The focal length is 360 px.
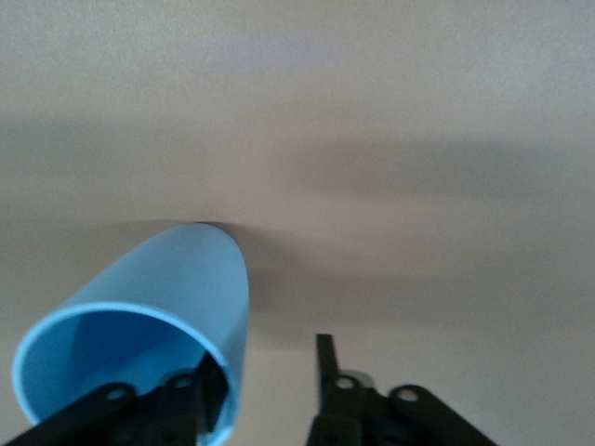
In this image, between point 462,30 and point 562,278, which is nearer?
point 462,30

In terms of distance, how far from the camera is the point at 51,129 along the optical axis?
19.5cm

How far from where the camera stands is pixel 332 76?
0.604ft

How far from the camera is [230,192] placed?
0.678ft

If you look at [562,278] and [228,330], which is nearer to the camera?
[228,330]

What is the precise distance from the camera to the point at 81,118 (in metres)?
0.19

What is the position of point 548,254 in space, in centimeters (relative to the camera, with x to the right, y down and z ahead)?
(15.2, 1.8, 21.9)

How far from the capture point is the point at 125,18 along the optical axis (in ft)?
0.57

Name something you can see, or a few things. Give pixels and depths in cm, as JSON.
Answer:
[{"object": "cup", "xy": [140, 334], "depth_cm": 18.9}]

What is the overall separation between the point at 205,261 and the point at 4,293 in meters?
0.17

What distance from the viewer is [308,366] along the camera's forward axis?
25.2 centimetres

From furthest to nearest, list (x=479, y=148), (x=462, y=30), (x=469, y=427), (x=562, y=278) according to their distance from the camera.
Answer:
(x=562, y=278) > (x=479, y=148) > (x=462, y=30) > (x=469, y=427)

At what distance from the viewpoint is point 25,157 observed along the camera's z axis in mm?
200

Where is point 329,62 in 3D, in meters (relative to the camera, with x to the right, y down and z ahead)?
(0.015, -0.082, 0.182)

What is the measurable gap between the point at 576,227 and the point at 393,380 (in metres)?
0.15

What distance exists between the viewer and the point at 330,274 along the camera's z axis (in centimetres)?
22.5

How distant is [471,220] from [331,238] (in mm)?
83

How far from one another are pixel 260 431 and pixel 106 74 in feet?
0.86
